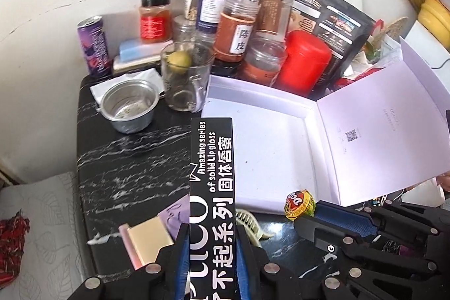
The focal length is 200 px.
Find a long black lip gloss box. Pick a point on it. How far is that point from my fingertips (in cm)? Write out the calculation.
Where the fingertips would meet: at (210, 230), depth ≈ 13.1 cm
Long black lip gloss box: at (211, 192), depth ≈ 10.8 cm
Forward = object depth − fingertip depth = 10.8 − 13.1 = -2.3 cm
Right of the fingertips ≈ 0.1 cm
Down from the fingertips ≈ -2.7 cm
Total distance = √(forward² + right² + down²) = √((-2.3)² + 0.1² + (-2.7)²) = 3.5 cm
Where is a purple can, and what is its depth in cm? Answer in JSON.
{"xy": [94, 47], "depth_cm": 30.3}
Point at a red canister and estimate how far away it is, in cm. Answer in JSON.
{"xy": [303, 60], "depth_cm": 31.9}
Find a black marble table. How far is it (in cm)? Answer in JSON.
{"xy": [132, 159], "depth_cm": 30.6}
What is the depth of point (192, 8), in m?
0.314
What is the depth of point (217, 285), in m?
0.098
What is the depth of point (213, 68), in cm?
32.8
